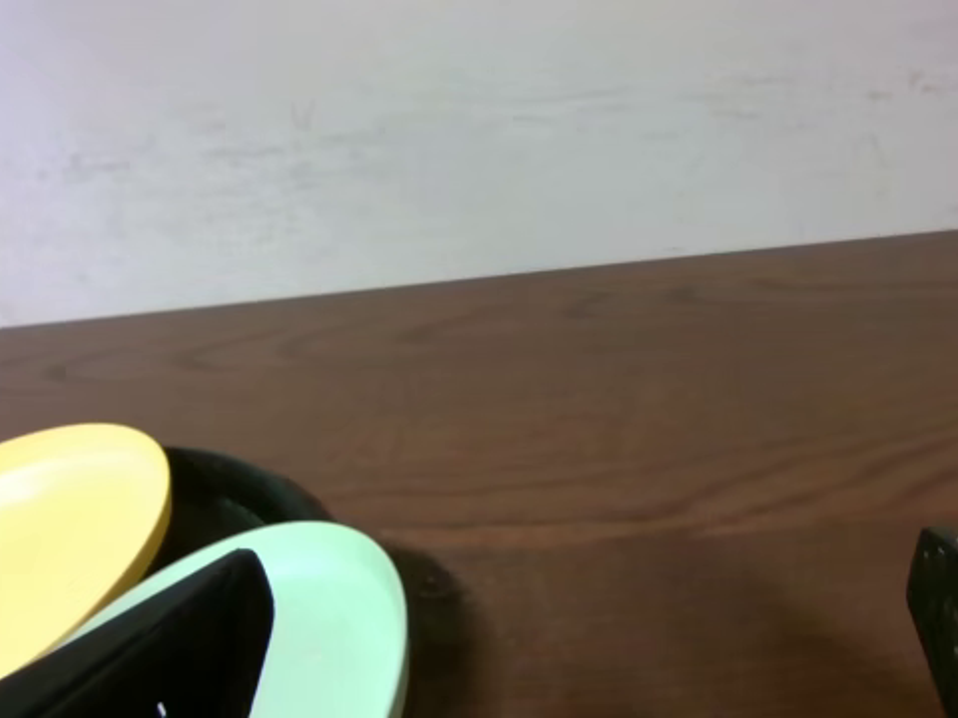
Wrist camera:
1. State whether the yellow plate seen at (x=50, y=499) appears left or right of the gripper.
Left.
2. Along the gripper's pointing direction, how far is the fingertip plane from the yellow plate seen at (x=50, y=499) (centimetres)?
Approximately 22.9cm.
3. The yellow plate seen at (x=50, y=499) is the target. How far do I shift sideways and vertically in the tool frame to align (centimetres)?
30.2cm to the left, then 15.8cm down.
